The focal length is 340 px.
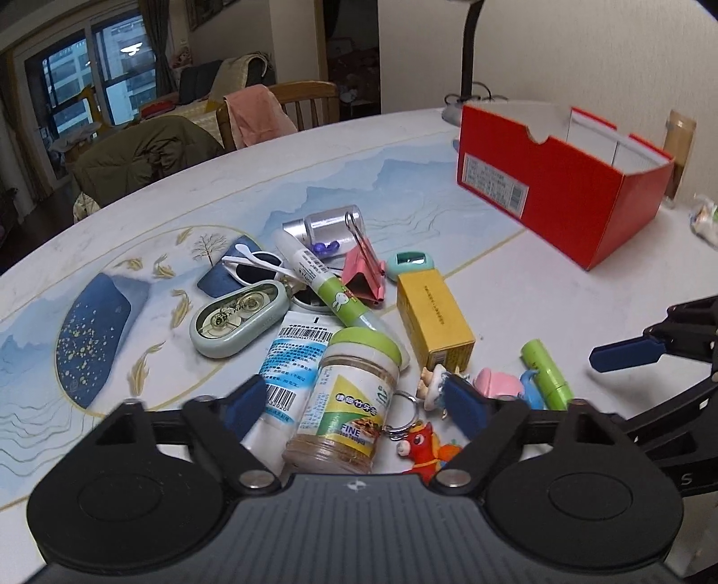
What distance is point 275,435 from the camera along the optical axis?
157 mm

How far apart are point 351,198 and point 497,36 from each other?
75.3 centimetres

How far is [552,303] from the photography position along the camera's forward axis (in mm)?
250

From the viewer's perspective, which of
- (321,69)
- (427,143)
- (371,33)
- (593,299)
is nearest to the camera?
(593,299)

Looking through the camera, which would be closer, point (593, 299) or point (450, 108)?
point (593, 299)

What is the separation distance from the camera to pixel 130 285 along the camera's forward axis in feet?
0.972

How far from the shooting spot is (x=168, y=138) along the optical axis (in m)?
0.931

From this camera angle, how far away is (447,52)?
31.50 inches

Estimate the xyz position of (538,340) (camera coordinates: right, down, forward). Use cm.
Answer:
(12.6, 2.8, 20.6)

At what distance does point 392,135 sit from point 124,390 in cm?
55.6

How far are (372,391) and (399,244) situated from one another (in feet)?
0.600

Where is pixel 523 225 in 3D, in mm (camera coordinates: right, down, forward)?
(186, -81, 332)

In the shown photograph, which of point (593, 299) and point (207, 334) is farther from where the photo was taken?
point (593, 299)

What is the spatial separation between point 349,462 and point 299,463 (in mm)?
25

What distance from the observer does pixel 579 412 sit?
0.078m

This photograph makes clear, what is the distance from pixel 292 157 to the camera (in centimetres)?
49.5

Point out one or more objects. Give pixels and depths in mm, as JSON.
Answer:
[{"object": "red horse keychain", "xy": [424, 447], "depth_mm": 167}, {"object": "pink binder clip", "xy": [366, 270], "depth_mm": 248}, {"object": "yellow box", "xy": [433, 319], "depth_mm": 205}, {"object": "green-lidded spice jar", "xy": [350, 400], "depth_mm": 156}, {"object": "mint case", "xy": [238, 317], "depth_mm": 236}, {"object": "green-and-white tube", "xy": [323, 283], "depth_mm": 231}]

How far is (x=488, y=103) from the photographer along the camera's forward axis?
344 mm
